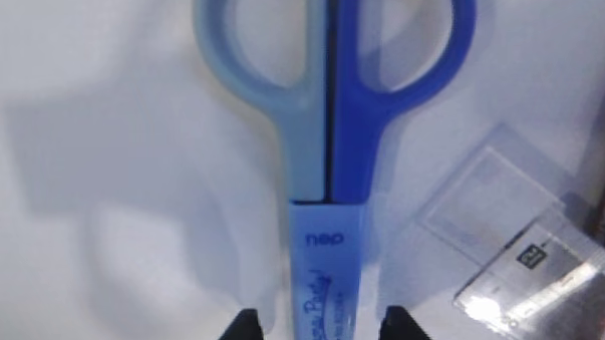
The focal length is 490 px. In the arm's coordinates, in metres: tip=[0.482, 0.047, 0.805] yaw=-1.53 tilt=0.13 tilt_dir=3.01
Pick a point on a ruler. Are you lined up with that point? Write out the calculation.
Ruler: pixel (547, 288)
Going straight down, the gripper lands at: (318, 317)
Gap right in the picture ~ 0.051 m
Gap up in the picture ~ 0.015 m
Picture right, in the arm's axes = (cos(yaw), sin(yaw)) = (cos(-1.53), sin(-1.53)) = (0.041, -0.999)
Picture up, in the arm's axes = (-sin(yaw), cos(yaw)) = (0.999, 0.041)
Move = gap right * picture right + gap up * picture up = 0.051 * (0.041, -0.999) + 0.015 * (0.999, 0.041) = (0.017, -0.050) m
New position = tip + move = (0.482, 0.047) + (0.017, -0.050) = (0.499, -0.003) m
Length of the move = sqrt(0.017**2 + (-0.050)**2) = 0.053 m
Lined up (within 0.02 m)? 0.053 >= 0.02, so no
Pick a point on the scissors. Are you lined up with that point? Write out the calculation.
Scissors: pixel (326, 219)
Going straight down, the gripper lands at: (318, 317)
Gap right in the picture ~ 0.001 m
Gap up in the picture ~ 0.028 m
Picture right, in the arm's axes = (cos(yaw), sin(yaw)) = (cos(-1.53), sin(-1.53)) = (0.041, -0.999)
Picture up, in the arm's axes = (-sin(yaw), cos(yaw)) = (0.999, 0.041)
Move = gap right * picture right + gap up * picture up = 0.001 * (0.041, -0.999) + 0.028 * (0.999, 0.041) = (0.028, 0.000) m
New position = tip + move = (0.482, 0.047) + (0.028, 0.000) = (0.510, 0.047) m
Length of the move = sqrt(0.028**2 + 0.000**2) = 0.028 m
Lined up (within 0.02 m)? 0.028 >= 0.02, so no
